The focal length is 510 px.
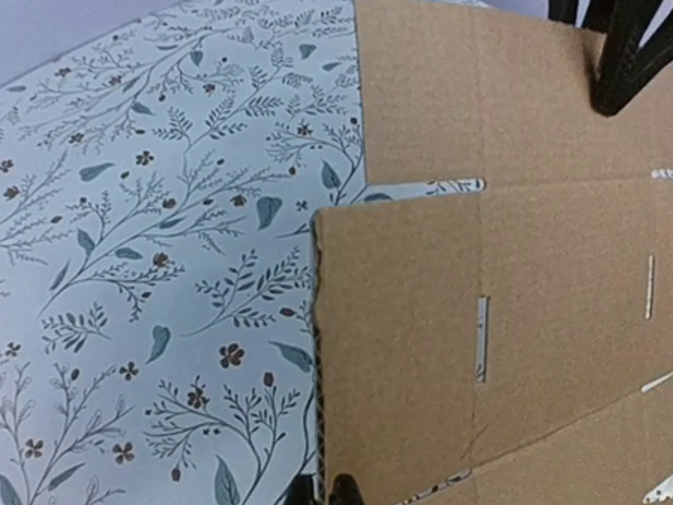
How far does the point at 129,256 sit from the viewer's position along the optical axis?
35.7 cm

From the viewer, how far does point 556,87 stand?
163mm

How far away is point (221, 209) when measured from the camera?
387 millimetres

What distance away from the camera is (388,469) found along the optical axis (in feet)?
0.479

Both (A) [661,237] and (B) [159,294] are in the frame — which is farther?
(B) [159,294]

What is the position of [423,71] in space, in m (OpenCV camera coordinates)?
(0.026, -0.053, 0.141)

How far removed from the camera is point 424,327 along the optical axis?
14.7 centimetres

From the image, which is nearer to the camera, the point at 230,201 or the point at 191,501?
the point at 191,501

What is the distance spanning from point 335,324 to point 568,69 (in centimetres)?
12.4

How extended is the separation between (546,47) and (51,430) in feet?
1.104

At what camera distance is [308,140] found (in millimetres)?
436

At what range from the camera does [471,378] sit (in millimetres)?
158

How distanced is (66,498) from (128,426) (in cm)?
6.2

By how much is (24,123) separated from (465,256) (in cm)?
47.0

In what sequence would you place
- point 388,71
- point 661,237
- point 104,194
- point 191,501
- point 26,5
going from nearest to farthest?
point 388,71, point 661,237, point 191,501, point 104,194, point 26,5

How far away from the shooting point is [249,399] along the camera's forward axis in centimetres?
30.3

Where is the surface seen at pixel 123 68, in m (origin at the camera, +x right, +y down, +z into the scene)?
(-0.228, -0.196, 0.490)

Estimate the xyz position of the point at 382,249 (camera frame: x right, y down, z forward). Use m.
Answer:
(0.013, -0.001, 0.139)

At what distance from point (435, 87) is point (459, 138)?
0.056 ft

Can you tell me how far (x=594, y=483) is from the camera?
0.190 meters

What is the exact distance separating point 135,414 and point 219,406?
0.054 meters

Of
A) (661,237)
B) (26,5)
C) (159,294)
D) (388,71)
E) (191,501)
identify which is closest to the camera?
(388,71)

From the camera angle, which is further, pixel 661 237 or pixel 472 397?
pixel 661 237
